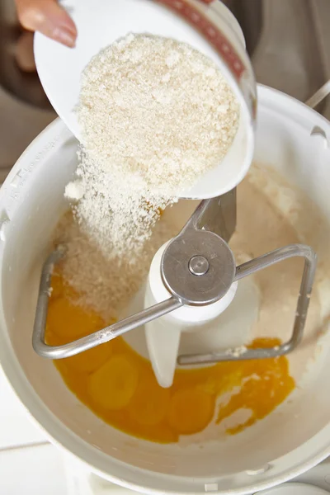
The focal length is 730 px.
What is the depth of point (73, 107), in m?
0.473
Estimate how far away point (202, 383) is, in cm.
55.4
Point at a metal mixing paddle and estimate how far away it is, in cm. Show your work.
Location: (190, 283)
Edges: (35, 322), (314, 253)
Apparent size = √((314 - 35)² + (322 - 253)²) = 287 px
Physical size ≈ 19.0 cm
Distance from the camera = focal length · physical size / apparent size = 730 · 19.0 / 287 = 48.3 cm
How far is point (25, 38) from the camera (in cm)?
61.9
